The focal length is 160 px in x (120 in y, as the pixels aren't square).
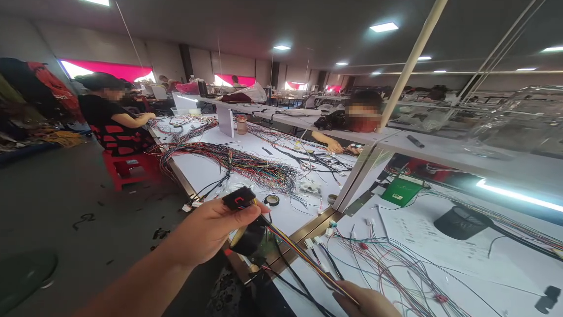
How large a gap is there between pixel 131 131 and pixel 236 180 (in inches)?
55.72

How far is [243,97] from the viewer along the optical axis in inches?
40.01

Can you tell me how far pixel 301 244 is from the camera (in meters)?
0.452

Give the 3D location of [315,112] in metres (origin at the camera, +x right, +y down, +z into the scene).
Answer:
(0.150, -0.270, 0.680)

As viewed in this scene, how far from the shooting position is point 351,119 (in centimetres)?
46.9

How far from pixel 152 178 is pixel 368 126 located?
209.0cm

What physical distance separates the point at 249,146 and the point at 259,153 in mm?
175

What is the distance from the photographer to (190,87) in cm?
130.8

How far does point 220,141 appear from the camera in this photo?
44.72 inches

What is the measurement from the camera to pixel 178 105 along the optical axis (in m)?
1.828

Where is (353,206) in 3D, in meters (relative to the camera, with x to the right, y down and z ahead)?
(0.271, 0.243, 0.619)

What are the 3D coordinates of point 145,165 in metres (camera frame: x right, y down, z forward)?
(-1.418, 0.095, 1.542)

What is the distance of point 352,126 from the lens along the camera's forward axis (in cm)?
47.0

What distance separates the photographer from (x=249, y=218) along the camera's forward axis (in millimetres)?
181

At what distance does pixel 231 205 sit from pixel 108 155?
6.334ft

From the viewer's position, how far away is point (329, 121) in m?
0.462
